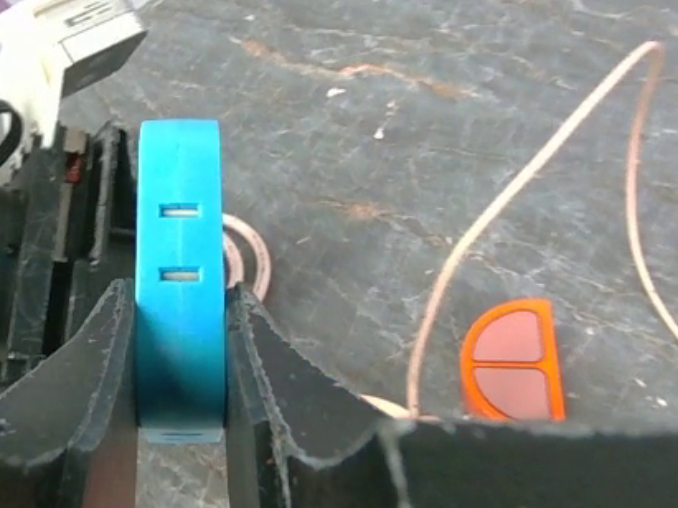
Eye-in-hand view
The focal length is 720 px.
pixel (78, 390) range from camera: 3 in
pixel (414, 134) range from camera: 17 in
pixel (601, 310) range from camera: 15 in
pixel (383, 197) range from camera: 17 in
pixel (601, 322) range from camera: 14 in
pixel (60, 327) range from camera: 8 in
